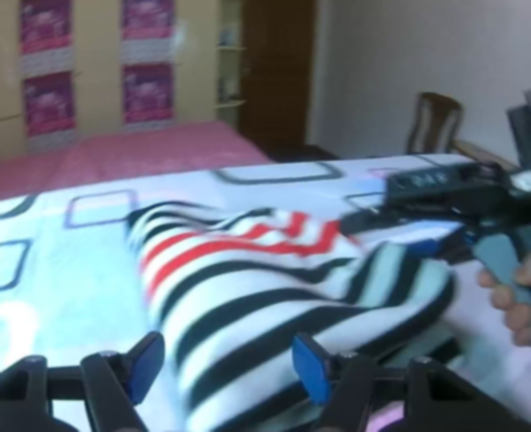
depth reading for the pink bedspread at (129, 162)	1.4 m
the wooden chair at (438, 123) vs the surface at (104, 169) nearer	the surface at (104, 169)
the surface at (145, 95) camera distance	2.3 m
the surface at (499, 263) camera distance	0.2 m
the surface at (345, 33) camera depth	3.0 m
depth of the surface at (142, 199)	0.5 m
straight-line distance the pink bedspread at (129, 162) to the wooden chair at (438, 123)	2.0 m
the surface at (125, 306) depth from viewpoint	0.3 m
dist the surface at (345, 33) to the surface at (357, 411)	3.5 m
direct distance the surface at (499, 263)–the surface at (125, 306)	0.3 m
